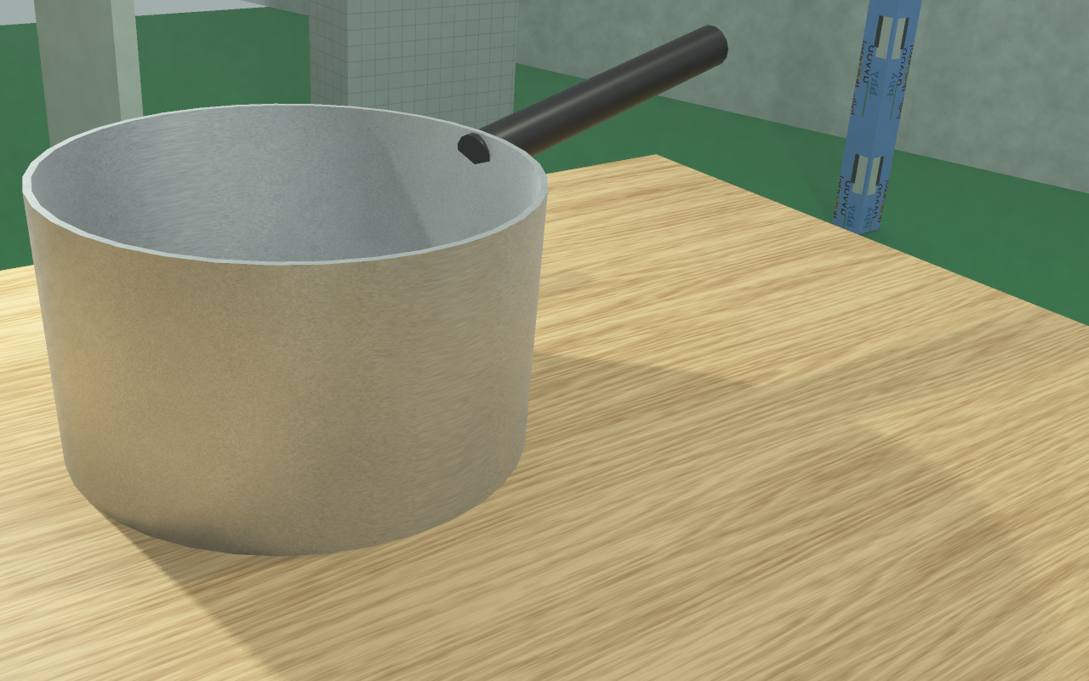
The segment joining the pot at (x=304, y=350) and the spot at (x=590, y=86) has a length of 24.0 cm.
In this image, the depth of the pot at (x=304, y=350) is roughly 41.5 cm.
The image puts the spot at (x=478, y=416) at a depth of 46.8 cm.
The camera depth at the spot at (x=906, y=166) is 350.8 cm.
A straight line from the spot at (x=906, y=166) to the spot at (x=451, y=491) would be 326.3 cm long.
The range offset of the spot at (x=590, y=86) beyond the spot at (x=451, y=491) is 12.1 cm.
